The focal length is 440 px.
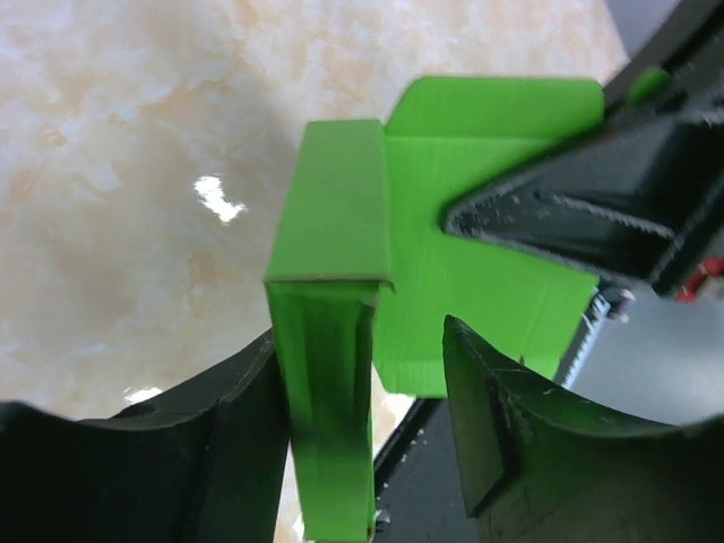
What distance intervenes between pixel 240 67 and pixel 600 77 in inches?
17.08

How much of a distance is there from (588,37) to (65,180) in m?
0.537

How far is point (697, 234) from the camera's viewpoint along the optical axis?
14.7cm

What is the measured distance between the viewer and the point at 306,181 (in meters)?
0.115

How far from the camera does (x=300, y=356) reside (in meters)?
0.098

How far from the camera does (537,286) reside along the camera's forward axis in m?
0.188

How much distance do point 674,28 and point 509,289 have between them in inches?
4.23

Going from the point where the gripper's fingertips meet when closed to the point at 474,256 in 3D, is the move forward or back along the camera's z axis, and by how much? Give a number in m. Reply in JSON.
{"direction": "forward", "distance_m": 0.029}

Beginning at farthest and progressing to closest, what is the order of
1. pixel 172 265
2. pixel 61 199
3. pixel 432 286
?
pixel 172 265
pixel 61 199
pixel 432 286

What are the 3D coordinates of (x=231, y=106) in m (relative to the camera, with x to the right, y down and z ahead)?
(-0.082, -0.099, 0.264)

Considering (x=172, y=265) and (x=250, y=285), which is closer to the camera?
(x=172, y=265)

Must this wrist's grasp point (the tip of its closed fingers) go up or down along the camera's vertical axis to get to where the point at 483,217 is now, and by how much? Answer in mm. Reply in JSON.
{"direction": "up", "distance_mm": 39}

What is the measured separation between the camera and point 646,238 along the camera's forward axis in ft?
0.525

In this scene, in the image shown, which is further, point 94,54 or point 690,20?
point 94,54

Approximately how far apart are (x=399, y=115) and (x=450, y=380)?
0.286 ft

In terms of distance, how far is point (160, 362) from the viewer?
23.7 cm

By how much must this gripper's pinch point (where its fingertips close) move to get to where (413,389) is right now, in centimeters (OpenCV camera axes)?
(2.2, 4.1, 7.6)

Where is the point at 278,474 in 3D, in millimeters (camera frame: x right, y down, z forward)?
(-24, 54, 117)

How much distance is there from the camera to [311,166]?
121mm

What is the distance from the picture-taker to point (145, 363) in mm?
233

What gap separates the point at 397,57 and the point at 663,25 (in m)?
0.216

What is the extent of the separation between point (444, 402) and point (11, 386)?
274mm

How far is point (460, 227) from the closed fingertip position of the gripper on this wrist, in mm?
52

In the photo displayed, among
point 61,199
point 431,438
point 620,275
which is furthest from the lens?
point 431,438

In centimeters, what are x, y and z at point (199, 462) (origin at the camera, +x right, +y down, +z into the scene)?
(-2.5, 2.9, 6.6)

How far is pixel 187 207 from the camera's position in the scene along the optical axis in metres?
0.248

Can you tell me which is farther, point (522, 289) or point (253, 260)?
point (253, 260)
